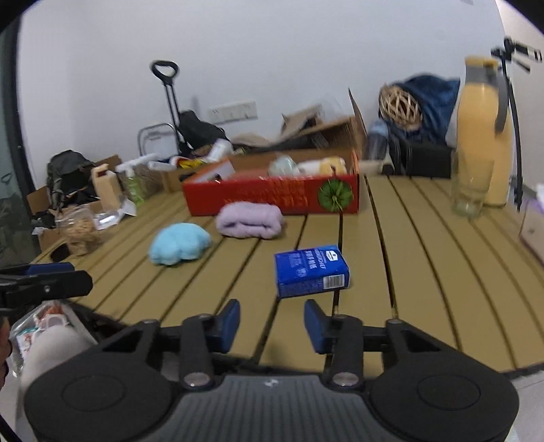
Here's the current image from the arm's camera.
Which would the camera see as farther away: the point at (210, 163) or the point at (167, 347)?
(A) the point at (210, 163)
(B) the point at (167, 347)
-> A
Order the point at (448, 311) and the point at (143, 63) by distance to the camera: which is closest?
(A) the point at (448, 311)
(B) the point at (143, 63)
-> A
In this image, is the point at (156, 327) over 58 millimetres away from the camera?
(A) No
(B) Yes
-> B
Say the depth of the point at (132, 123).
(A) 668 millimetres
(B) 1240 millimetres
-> B
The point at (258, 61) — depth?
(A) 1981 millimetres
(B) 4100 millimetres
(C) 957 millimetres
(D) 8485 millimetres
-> C
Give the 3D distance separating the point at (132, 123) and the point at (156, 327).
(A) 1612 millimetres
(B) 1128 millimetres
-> A
